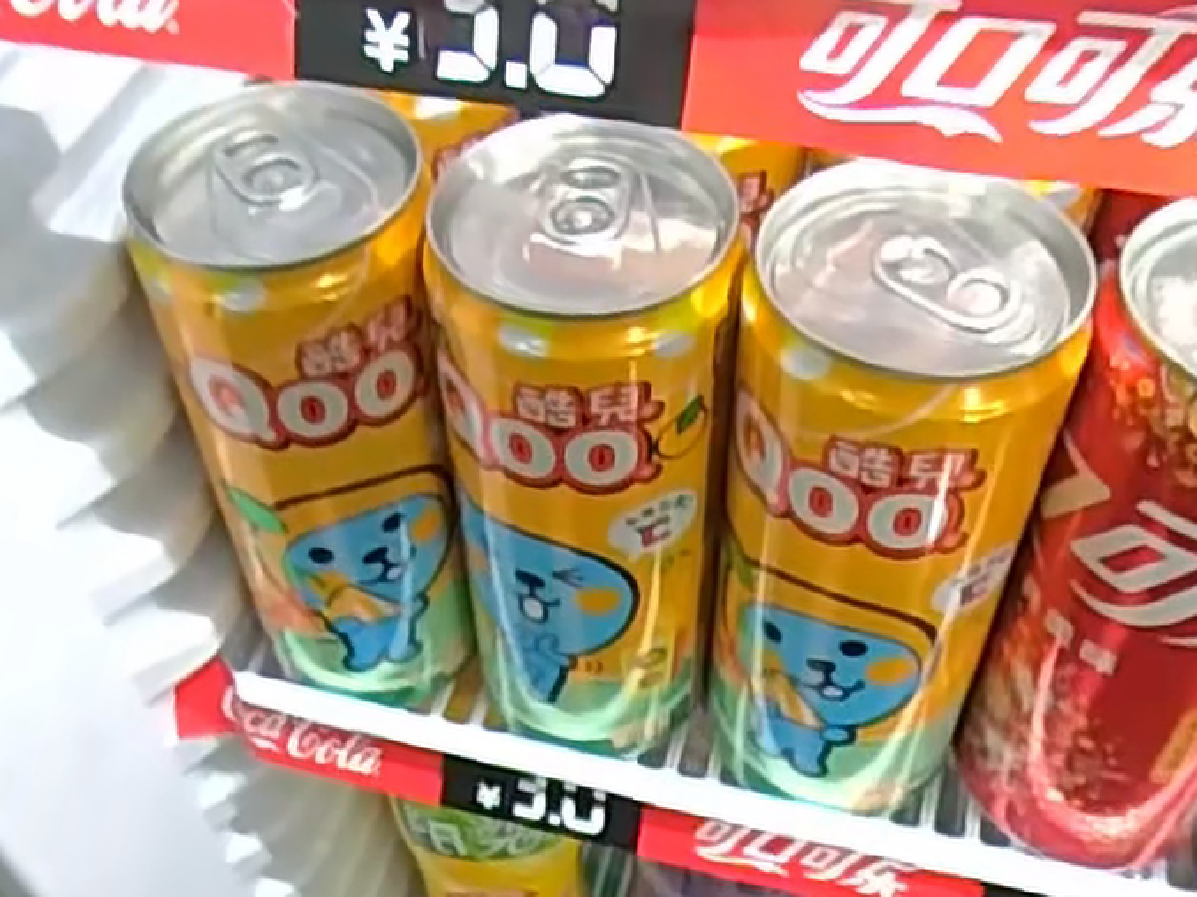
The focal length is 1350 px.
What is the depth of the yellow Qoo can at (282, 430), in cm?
29.0
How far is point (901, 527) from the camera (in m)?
0.24
